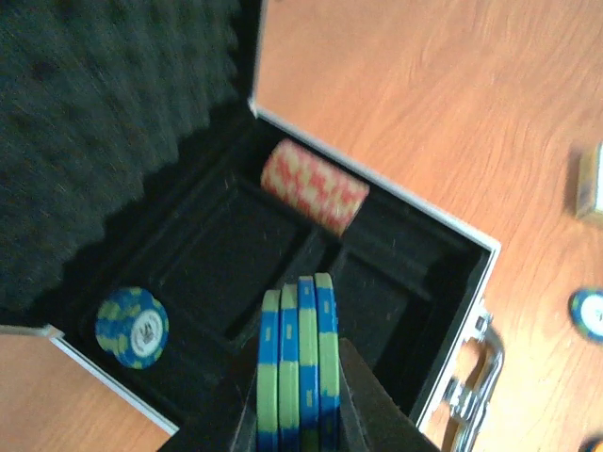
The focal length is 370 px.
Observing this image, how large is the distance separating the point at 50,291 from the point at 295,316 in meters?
0.20

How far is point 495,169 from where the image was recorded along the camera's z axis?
0.32 meters

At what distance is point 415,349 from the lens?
0.769 ft

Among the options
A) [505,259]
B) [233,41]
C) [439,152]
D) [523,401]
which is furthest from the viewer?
[439,152]

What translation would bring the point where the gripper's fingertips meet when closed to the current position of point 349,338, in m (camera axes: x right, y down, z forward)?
(0.033, 0.039, 0.149)

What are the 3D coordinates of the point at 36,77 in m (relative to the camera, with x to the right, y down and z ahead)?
(-0.086, -0.049, 0.120)

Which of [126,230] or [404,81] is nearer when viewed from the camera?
[126,230]

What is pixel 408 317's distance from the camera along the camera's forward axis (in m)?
0.25

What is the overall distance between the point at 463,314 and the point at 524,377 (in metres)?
0.07

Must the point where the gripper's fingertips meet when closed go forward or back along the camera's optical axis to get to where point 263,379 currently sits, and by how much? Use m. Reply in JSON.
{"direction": "back", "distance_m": 0.034}

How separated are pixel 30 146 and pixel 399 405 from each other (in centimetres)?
22.2

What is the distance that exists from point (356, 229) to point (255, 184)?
8.1cm

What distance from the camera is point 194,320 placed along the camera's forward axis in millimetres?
232

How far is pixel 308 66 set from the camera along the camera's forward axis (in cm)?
34.7

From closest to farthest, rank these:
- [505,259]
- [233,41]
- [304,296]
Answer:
[304,296], [233,41], [505,259]

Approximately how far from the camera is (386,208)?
0.883ft

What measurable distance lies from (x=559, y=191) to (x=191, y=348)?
1.044ft

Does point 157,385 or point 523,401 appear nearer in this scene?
point 157,385

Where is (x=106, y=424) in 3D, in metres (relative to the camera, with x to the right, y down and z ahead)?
(-0.116, 0.120, 0.222)

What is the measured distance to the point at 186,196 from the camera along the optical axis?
25.7 cm

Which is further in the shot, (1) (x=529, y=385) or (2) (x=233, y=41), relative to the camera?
(1) (x=529, y=385)

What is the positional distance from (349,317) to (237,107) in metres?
0.17

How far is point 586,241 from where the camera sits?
29.3 centimetres

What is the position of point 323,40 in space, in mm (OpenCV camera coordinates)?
(25, -184, 361)

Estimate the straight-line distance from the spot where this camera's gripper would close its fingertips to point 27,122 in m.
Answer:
0.12

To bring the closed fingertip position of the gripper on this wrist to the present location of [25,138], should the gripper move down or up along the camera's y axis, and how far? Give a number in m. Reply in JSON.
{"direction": "up", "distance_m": 0.066}

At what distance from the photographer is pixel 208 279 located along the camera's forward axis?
252 mm
